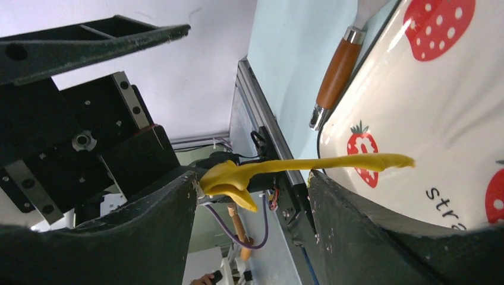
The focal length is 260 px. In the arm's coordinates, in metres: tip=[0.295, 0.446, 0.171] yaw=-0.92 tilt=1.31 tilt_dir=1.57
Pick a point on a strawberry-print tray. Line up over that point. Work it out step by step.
Strawberry-print tray: pixel (419, 110)
Going straight down, the gripper lands at: (253, 172)
Offset right in the picture ≈ -0.020 m, ignoring height (the point only appears right of the landing spot because of the viewpoint)
Offset up in the picture ≈ 0.029 m
Picture right, in the arm's axes = (cos(yaw), sin(yaw)) = (cos(-0.92), sin(-0.92)) = (0.606, -0.796)
Picture up, in the arm's axes = (-sin(yaw), cos(yaw)) = (0.796, 0.606)
Move = offset right · picture right + offset up · picture up = -0.020 · (0.606, -0.796) + 0.029 · (0.796, 0.606) = (0.011, 0.033) m
New position = tip + move = (0.295, 0.446) + (0.011, 0.033) = (0.306, 0.479) m
Distance to move = √(0.011² + 0.033²) = 0.035 m
Lined up already (within 0.02 m)? 0.035 ≥ 0.02, so no
